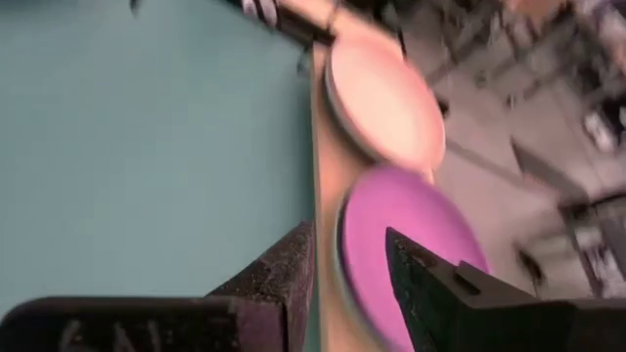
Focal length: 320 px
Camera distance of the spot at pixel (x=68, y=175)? 246 mm
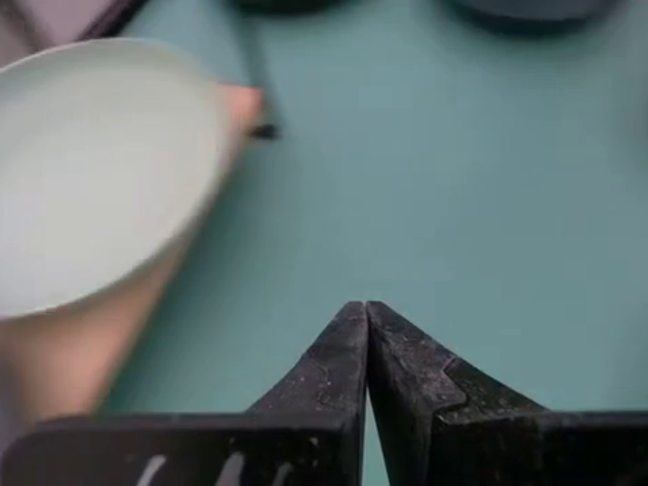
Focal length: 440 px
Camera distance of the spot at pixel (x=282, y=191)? 326 mm
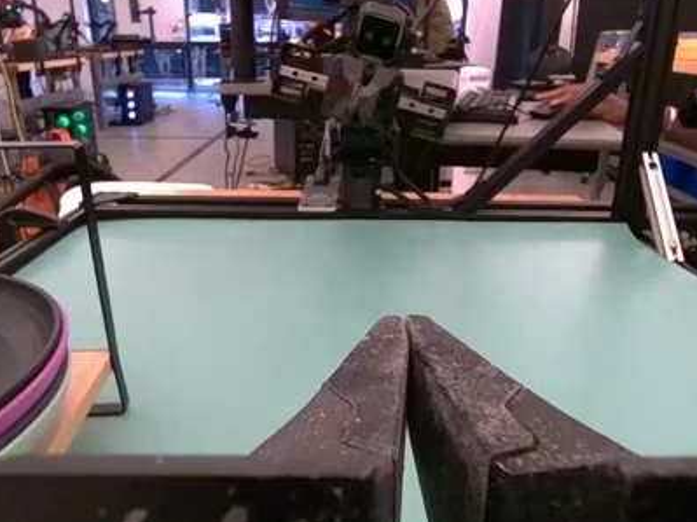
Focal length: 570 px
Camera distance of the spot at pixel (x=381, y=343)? 93 mm
